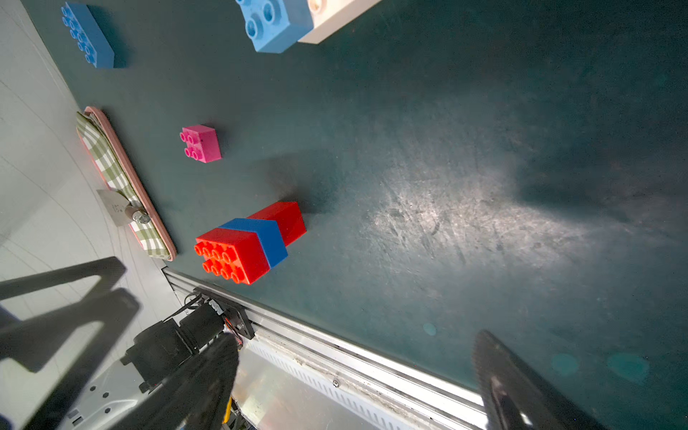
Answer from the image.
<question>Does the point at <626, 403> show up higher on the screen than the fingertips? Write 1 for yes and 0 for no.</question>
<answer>0</answer>
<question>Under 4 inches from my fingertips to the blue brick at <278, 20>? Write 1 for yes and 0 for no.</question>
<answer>0</answer>
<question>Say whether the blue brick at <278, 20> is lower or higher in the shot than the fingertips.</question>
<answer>higher</answer>
